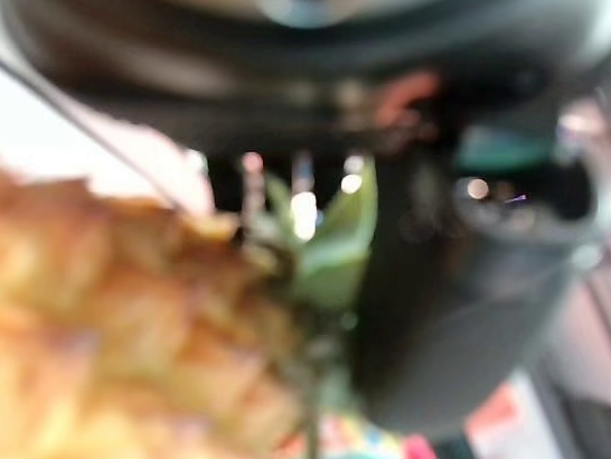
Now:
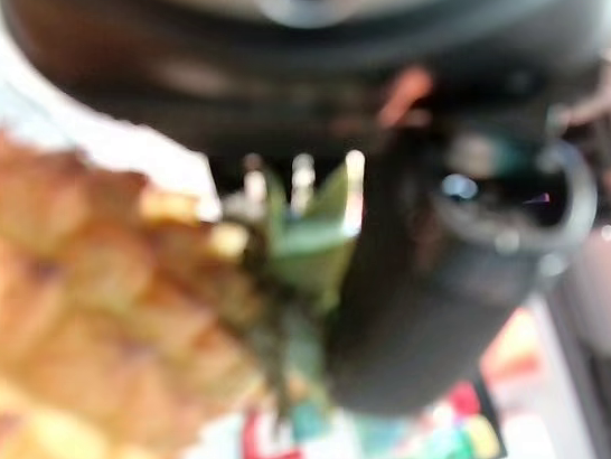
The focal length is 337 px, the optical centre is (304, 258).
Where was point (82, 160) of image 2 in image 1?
moved
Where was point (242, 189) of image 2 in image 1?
moved
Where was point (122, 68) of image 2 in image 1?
on the gripper
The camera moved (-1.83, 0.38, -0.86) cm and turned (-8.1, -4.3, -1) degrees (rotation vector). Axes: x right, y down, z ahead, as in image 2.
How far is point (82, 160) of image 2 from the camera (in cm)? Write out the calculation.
Same point in image 1: it moved, so can't triangulate
Estimated depth ≈ 9.8 cm
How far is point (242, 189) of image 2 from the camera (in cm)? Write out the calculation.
Same point in image 1: it moved, so can't triangulate
Estimated depth ≈ 10.8 cm
